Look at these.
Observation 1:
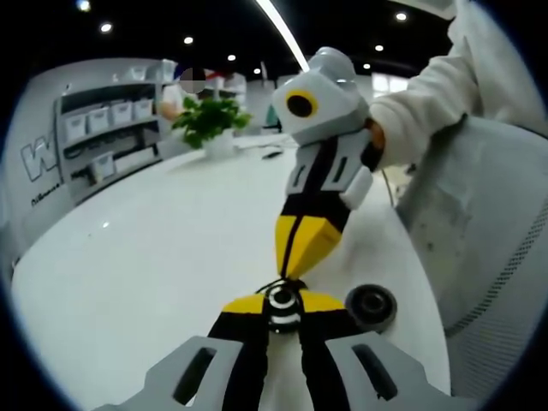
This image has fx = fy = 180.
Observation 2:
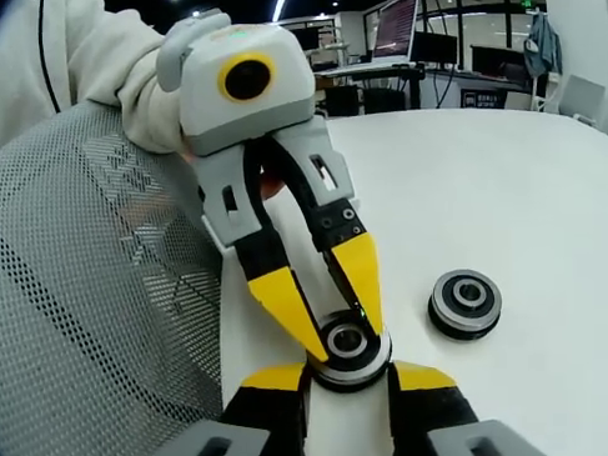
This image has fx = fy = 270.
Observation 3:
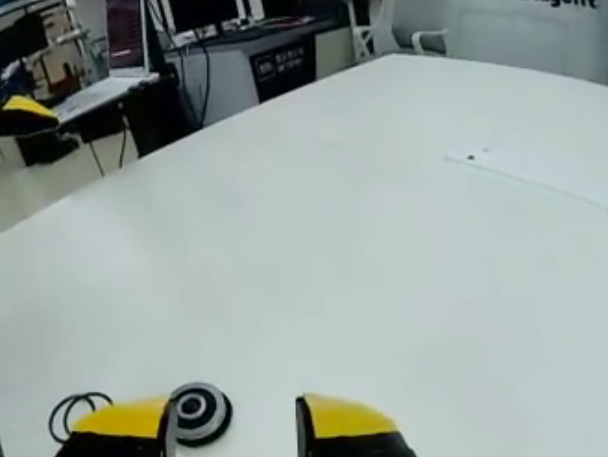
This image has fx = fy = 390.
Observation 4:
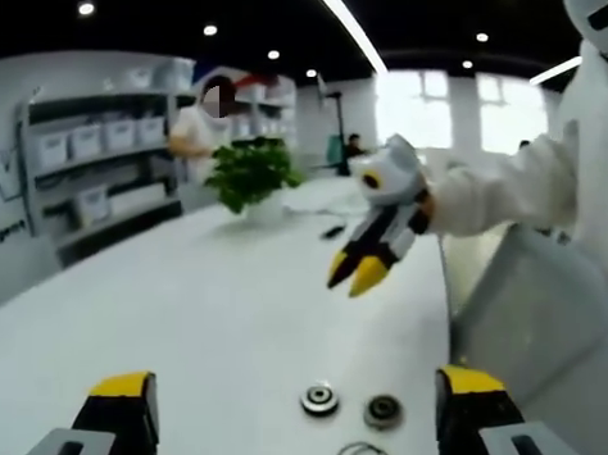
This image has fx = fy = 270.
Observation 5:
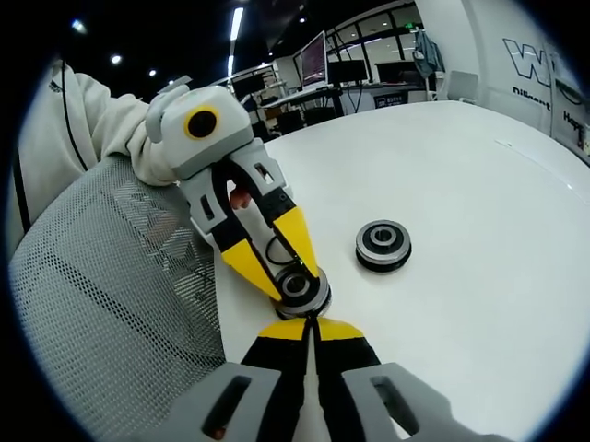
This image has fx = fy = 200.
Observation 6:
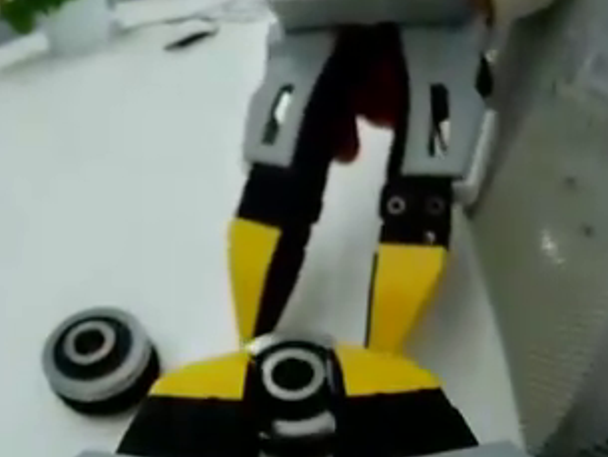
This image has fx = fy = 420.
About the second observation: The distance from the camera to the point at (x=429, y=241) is 0.19 m.
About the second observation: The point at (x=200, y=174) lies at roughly 0.14 m from the camera.
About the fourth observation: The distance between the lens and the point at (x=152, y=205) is 2.30 m.
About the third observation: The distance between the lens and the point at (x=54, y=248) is 0.43 m.
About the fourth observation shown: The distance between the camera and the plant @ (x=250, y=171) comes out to 0.88 m.
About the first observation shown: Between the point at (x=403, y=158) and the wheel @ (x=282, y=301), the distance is 0.21 m.
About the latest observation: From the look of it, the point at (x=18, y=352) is 0.15 m from the camera.
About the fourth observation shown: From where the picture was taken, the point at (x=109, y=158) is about 1.81 m away.
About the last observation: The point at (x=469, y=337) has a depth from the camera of 0.16 m.
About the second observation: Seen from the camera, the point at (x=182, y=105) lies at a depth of 0.12 m.
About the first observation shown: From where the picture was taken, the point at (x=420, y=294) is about 0.12 m away.
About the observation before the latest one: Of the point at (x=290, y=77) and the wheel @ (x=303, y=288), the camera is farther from the point at (x=290, y=77).
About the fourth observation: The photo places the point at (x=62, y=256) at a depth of 1.74 m.
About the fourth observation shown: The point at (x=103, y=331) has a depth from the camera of 0.40 m.
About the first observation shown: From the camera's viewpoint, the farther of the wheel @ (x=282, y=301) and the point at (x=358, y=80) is the point at (x=358, y=80).
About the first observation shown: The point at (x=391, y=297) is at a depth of 0.11 m.
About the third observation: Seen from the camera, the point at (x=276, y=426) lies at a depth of 0.22 m.
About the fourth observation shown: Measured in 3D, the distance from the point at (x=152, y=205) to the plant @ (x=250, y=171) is 1.90 m.
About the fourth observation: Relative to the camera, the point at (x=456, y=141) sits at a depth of 4.31 m.
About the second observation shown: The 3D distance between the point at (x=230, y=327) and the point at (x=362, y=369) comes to 0.09 m.
